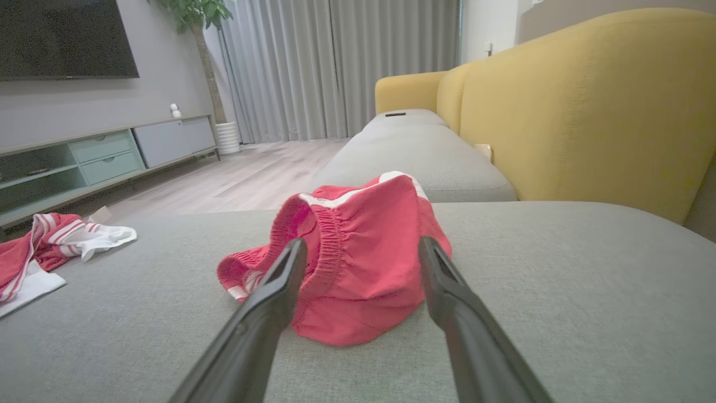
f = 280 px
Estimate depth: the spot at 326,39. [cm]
341.6 cm

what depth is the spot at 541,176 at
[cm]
61.4 cm

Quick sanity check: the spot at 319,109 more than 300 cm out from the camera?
yes

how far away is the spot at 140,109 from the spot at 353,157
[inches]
108.7 in

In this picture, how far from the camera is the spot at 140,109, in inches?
100.6 in

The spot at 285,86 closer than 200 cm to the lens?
no

